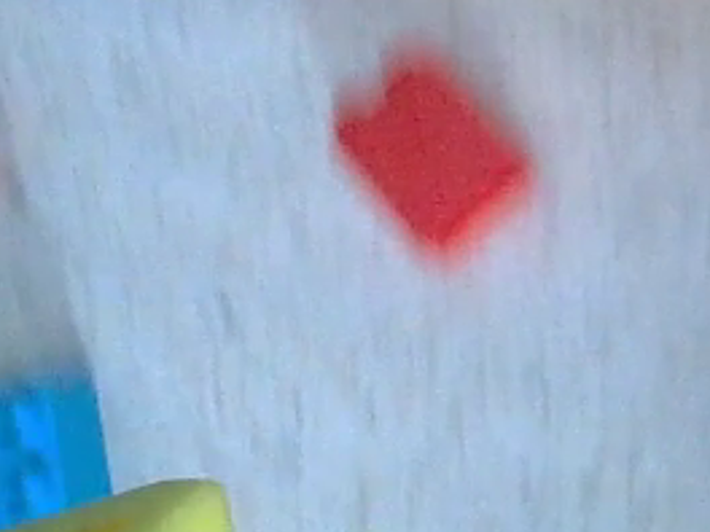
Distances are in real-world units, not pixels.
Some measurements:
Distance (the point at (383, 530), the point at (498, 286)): 6 cm.
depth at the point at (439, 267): 25 cm.
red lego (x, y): (434, 154)
